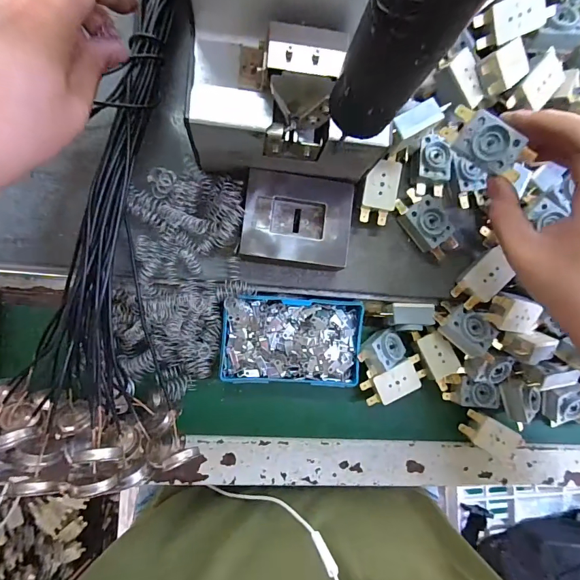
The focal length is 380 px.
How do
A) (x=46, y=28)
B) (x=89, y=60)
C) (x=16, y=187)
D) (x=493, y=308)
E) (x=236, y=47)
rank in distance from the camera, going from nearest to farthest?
(x=46, y=28)
(x=89, y=60)
(x=236, y=47)
(x=16, y=187)
(x=493, y=308)

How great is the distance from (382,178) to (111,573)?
34.4cm

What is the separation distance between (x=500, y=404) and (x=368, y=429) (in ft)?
0.40

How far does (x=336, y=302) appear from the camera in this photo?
0.32 meters

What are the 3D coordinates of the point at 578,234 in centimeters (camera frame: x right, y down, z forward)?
(16.1, -3.1, 21.1)

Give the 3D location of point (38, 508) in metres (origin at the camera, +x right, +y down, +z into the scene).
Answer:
(-0.485, 0.422, 0.728)

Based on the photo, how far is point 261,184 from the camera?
281 mm

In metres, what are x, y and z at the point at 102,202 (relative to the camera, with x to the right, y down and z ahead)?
(-0.130, -0.061, 0.263)

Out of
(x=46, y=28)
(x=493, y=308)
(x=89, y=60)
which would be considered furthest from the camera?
(x=493, y=308)

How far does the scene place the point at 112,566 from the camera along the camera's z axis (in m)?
0.27

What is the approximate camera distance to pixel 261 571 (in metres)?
0.27

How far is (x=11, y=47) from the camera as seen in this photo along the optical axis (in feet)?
0.53

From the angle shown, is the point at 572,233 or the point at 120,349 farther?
the point at 120,349

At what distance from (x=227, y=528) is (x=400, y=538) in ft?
0.47

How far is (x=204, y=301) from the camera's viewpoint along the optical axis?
294 millimetres

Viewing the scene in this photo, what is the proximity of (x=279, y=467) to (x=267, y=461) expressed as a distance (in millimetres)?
11

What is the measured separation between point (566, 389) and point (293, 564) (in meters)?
0.27

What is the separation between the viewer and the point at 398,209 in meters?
0.31

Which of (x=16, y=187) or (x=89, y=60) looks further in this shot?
(x=16, y=187)

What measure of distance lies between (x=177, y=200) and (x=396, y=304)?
193 mm

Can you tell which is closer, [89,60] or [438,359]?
[89,60]

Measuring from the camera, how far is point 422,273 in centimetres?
32.2

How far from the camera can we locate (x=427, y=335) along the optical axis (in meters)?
0.33
